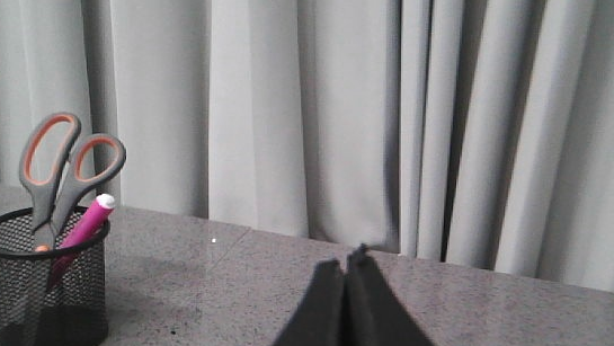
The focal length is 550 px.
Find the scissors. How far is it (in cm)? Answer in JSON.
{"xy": [52, 212], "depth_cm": 45.3}
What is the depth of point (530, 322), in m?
0.538
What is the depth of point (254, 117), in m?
0.642
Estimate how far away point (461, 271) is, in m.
0.631
